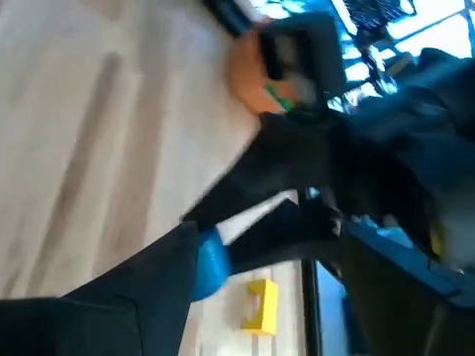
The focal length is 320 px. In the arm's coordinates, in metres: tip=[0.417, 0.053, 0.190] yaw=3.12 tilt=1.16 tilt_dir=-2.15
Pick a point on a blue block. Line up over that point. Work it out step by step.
Blue block: pixel (212, 266)
Going straight down, the gripper lands at: (30, 298)
Gap right in the picture ≈ 0.024 m
Gap up in the picture ≈ 0.003 m
Picture right, in the arm's axes = (cos(yaw), sin(yaw)) = (cos(3.12), sin(3.12)) = (-1.000, 0.022)
Picture up, in the arm's axes = (-sin(yaw), cos(yaw)) = (-0.022, -1.000)
Move = gap right · picture right + gap up · picture up = 0.024 · (-1.000, 0.022) + 0.003 · (-0.022, -1.000) = (-0.024, -0.002) m
Goal = tip + move = (0.417, 0.053) + (-0.024, -0.002) = (0.393, 0.051) m
Distance to move = √((-0.024)² + (-0.002)²) = 0.024 m
Lined up before moving (within 0.02 m)? 0.024 ≥ 0.02, so no
